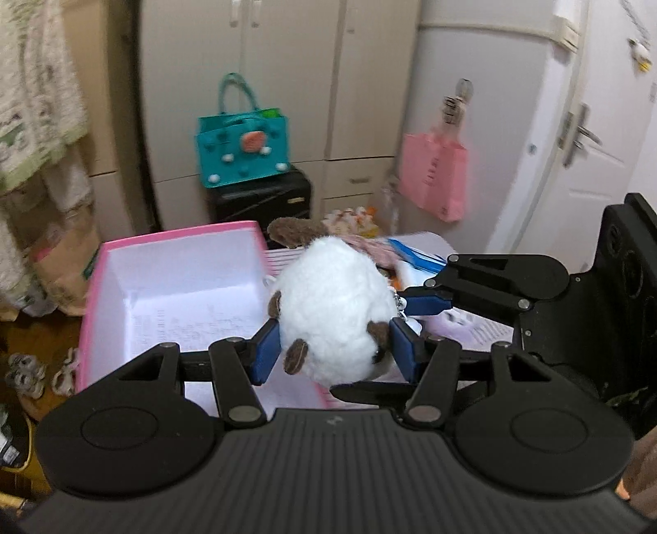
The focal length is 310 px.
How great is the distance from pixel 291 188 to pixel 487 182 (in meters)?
0.656

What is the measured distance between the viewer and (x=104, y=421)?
1.73 inches

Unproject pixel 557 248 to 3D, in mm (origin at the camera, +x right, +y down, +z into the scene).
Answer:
(958, -23, 1044)

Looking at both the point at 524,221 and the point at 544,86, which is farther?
the point at 524,221

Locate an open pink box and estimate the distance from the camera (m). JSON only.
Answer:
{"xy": [181, 296], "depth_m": 0.399}

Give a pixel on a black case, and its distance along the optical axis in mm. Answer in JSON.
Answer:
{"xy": [259, 197], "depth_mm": 968}

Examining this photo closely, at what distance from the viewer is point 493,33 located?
698 mm

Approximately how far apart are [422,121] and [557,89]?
0.624 m

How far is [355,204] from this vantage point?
4.807 feet

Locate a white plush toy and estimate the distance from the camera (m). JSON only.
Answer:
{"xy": [334, 305], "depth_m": 0.142}

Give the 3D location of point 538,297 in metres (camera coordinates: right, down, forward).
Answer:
(0.118, 0.025, 0.145)

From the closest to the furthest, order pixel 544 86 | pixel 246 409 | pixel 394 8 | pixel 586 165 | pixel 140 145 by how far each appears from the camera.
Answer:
pixel 246 409
pixel 544 86
pixel 586 165
pixel 394 8
pixel 140 145

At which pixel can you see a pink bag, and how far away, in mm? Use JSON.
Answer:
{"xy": [435, 176], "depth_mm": 1044}

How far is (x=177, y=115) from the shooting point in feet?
2.884

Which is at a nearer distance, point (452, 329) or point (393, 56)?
point (452, 329)

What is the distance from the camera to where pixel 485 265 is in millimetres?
184

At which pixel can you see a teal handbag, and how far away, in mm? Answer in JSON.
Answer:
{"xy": [242, 143], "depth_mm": 858}

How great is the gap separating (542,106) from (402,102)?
0.684 metres

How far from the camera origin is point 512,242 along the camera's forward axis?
37.75 inches

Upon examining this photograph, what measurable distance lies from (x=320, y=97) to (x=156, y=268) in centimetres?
95.6

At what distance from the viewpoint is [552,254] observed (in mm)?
1061

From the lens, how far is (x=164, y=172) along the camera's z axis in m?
0.977
